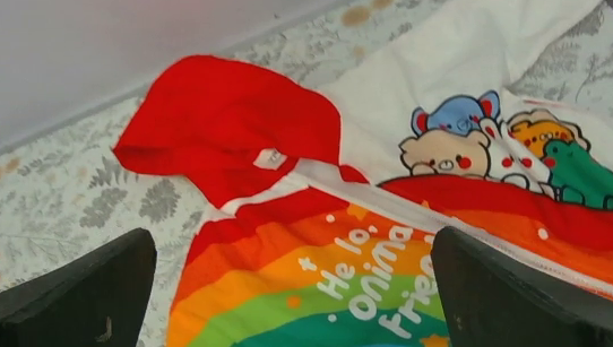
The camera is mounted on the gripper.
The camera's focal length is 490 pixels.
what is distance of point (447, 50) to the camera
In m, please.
0.550 metres.
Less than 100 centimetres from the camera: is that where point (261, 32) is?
Yes.
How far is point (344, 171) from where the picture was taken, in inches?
20.3 inches.
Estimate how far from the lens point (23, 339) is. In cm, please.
7.7 centimetres.
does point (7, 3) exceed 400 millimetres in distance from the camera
Yes.
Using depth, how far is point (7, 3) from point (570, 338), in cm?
71.8 centimetres.
